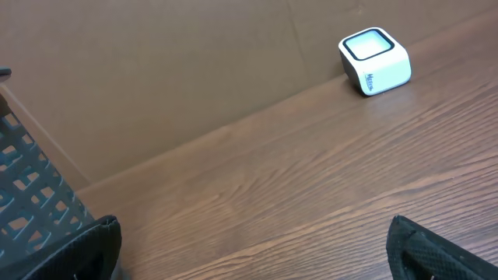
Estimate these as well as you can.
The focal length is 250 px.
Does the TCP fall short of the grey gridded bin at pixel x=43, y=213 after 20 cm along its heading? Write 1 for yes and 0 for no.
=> 0
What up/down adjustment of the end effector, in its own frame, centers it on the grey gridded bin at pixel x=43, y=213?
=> In the end effector's frame, the vertical correction needed to align with the grey gridded bin at pixel x=43, y=213 is 8.9 cm down.
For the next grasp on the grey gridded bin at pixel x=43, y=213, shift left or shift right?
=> For the grey gridded bin at pixel x=43, y=213, it's left.
